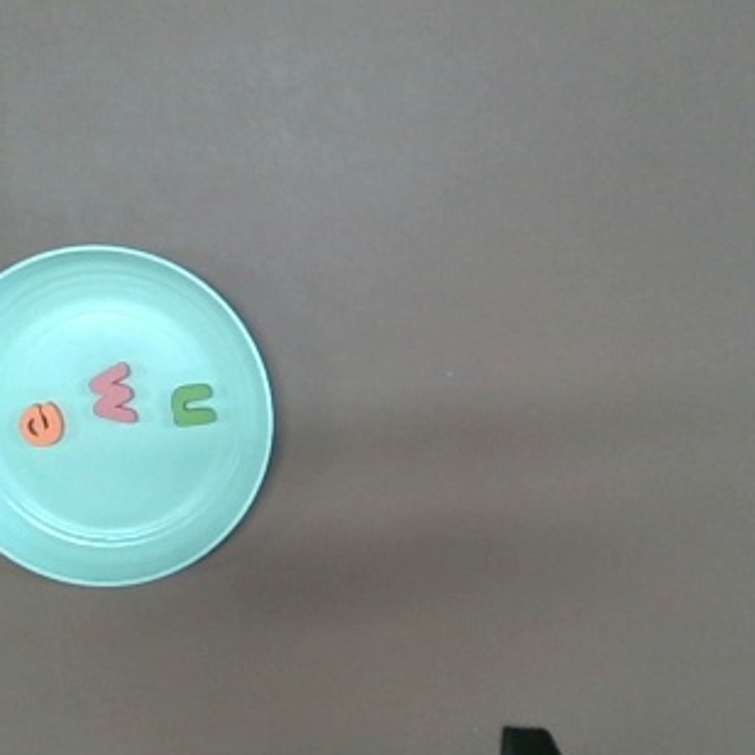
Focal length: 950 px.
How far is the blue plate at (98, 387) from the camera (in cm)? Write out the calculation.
True span ≈ 19.7 cm
Opposite edges: (100, 248), (100, 585)
Apparent span = 585 − 248 = 337 px
Depth = focal length × true span / apparent span = 950 × 19.7 / 337 = 55.5 cm
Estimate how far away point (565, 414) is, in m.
0.558
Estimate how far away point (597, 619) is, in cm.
57.4
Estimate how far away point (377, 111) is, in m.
0.534
